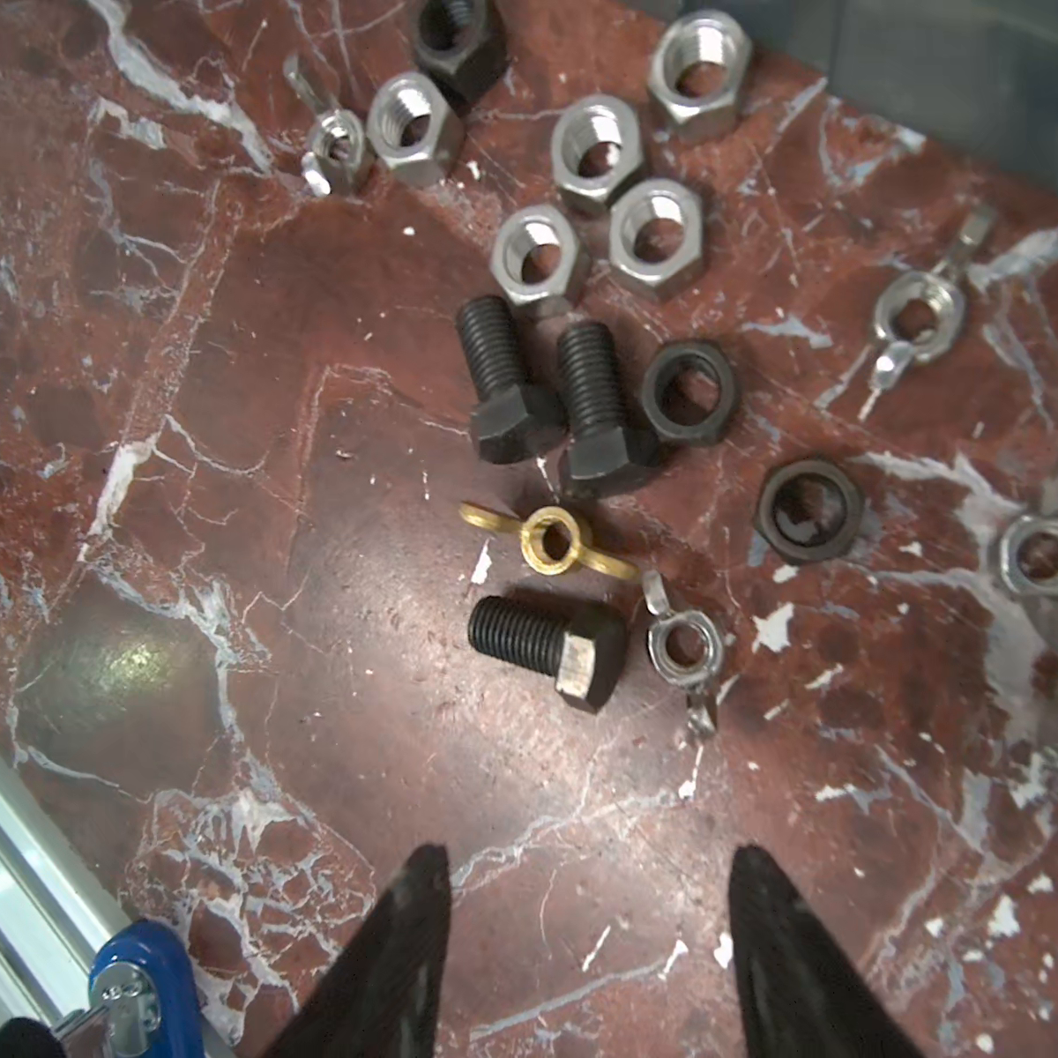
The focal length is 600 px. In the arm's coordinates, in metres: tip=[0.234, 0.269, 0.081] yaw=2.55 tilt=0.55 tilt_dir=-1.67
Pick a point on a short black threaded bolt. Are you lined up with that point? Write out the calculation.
Short black threaded bolt: pixel (577, 651)
Going straight down, the gripper lands at: (649, 731)
Offset right in the image ≈ -0.013 m
Offset up in the image ≈ 0.024 m
Image right, in the arm's axes = (cos(yaw), sin(yaw)) = (cos(2.55), sin(2.55)) = (-0.830, 0.558)
Image up, in the arm's axes = (-sin(yaw), cos(yaw)) = (-0.558, -0.830)
Move = offset right × image right + offset up × image up = -0.013 × (-0.830, 0.558) + 0.024 × (-0.558, -0.830) = (-0.003, -0.027) m
New position = tip + move = (0.234, 0.269) + (-0.003, -0.027) = (0.231, 0.242) m
Length of the move = √((-0.003)² + (-0.027)²) = 0.027 m
Lined up (within 0.02 m)? 0.027 ≥ 0.02, so no
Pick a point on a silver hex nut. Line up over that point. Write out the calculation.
Silver hex nut: pixel (419, 152)
Going straight down, the gripper lands at: (649, 731)
Offset right in the image ≈ -0.061 m
Offset up in the image ≈ 0.152 m
Image right, in the arm's axes = (cos(yaw), sin(yaw)) = (cos(2.55), sin(2.55)) = (-0.830, 0.558)
Image up, in the arm's axes = (-sin(yaw), cos(yaw)) = (-0.558, -0.830)
Move = offset right × image right + offset up × image up = -0.061 × (-0.830, 0.558) + 0.152 × (-0.558, -0.830) = (-0.034, -0.160) m
New position = tip + move = (0.234, 0.269) + (-0.034, -0.160) = (0.200, 0.109) m
Length of the move = √((-0.034)² + (-0.160)²) = 0.164 m
Lined up already (within 0.02 m)? 0.164 ≥ 0.02, so no
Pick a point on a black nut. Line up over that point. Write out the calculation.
Black nut: pixel (459, 53)
Going straight down, the gripper lands at: (649, 731)
Offset right in the image ≈ -0.047 m
Offset up in the image ≈ 0.173 m
Image right, in the arm's axes = (cos(yaw), sin(yaw)) = (cos(2.55), sin(2.55)) = (-0.830, 0.558)
Image up, in the arm's axes = (-sin(yaw), cos(yaw)) = (-0.558, -0.830)
Move = offset right × image right + offset up × image up = -0.047 × (-0.830, 0.558) + 0.173 × (-0.558, -0.830) = (-0.058, -0.170) m
New position = tip + move = (0.234, 0.269) + (-0.058, -0.170) = (0.176, 0.099) m
Length of the move = √((-0.058)² + (-0.170)²) = 0.180 m
Lined up already (within 0.02 m)? 0.180 ≥ 0.02, so no
